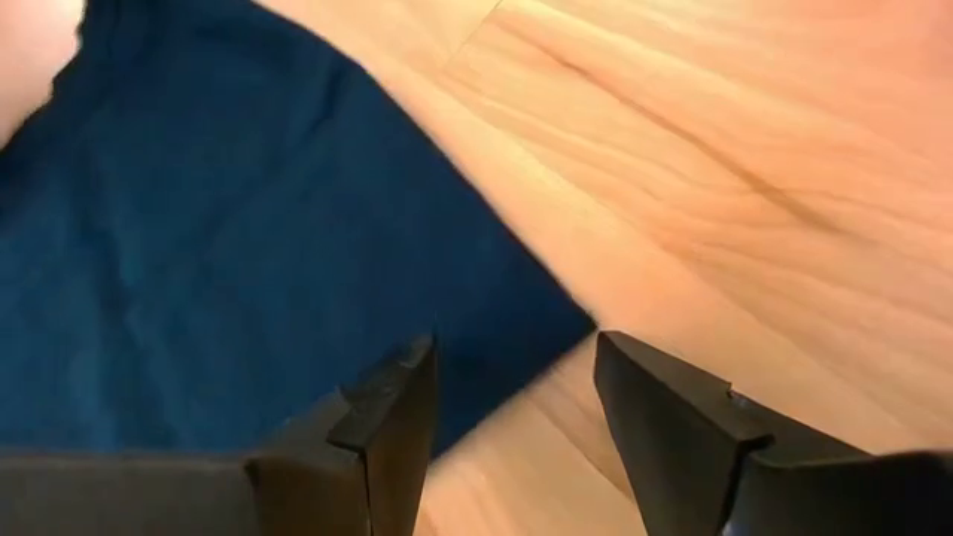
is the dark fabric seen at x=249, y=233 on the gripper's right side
no
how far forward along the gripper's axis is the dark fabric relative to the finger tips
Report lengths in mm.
60 mm
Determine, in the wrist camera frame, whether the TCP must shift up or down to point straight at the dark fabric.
up
